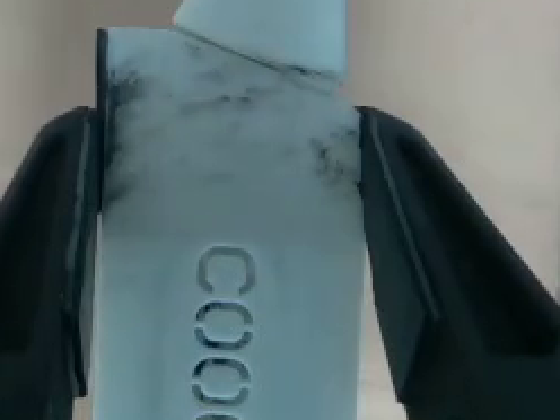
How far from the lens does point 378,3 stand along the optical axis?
0.247m

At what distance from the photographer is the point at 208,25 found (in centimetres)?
12.7

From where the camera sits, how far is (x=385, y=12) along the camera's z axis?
247 millimetres

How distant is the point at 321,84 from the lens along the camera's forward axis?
13.1cm

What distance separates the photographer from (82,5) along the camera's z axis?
23.1 centimetres

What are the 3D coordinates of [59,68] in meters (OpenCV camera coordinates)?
(-0.071, -0.045, 0.227)

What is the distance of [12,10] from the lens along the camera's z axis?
227mm

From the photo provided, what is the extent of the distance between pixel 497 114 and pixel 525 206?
31 millimetres

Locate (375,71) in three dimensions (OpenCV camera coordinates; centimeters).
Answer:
(3.0, -4.5, 24.3)

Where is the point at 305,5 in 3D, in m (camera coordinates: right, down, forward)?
(0.004, -0.036, 0.130)

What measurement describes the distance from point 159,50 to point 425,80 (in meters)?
0.139

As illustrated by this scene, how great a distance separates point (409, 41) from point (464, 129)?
0.110 feet

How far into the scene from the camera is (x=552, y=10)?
0.257 meters

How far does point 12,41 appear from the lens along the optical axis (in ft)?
0.741

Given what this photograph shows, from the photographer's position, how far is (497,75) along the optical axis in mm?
250
